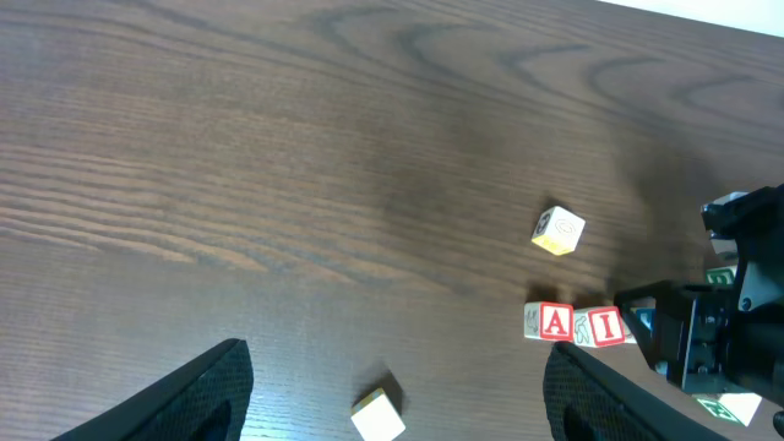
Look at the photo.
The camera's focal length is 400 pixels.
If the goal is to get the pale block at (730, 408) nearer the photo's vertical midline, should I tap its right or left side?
right
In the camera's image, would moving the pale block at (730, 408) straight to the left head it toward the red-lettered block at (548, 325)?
yes
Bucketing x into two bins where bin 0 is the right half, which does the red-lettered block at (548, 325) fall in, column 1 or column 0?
column 0
